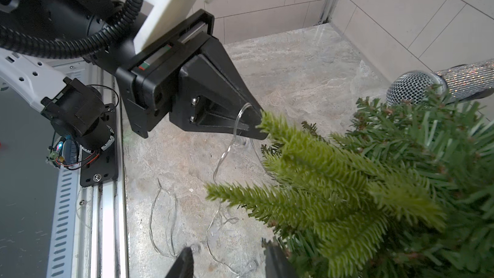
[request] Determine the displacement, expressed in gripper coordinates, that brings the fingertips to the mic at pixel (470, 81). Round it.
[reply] Move the gripper 27 centimetres to the right, 4 centimetres up and 17 centimetres forward.
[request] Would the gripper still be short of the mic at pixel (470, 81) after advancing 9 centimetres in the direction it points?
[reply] yes
